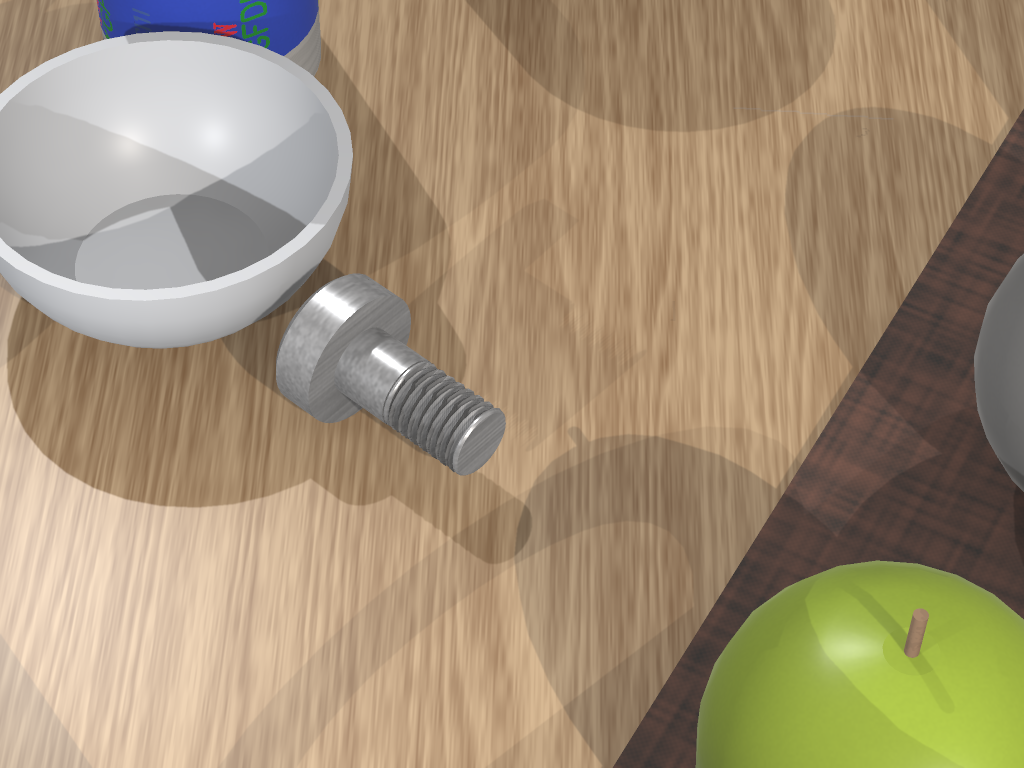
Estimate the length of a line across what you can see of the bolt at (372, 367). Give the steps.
Physical span ≈ 4.9 cm
Endpoints: (294, 315), (495, 450)
Span in pixels = √((495 - 294)² + (450 - 315)²) = 242 px
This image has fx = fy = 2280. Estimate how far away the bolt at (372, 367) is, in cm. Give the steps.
Depth = focal length · physical span / span in pixels = 2280 · 4.9 / 242 = 46.2 cm
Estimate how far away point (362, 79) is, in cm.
54.9
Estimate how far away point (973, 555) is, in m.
0.455
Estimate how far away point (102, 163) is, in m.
0.512
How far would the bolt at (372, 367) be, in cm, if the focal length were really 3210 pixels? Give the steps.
Depth = focal length · physical span / span in pixels = 3210 · 4.9 / 242 = 65.0 cm
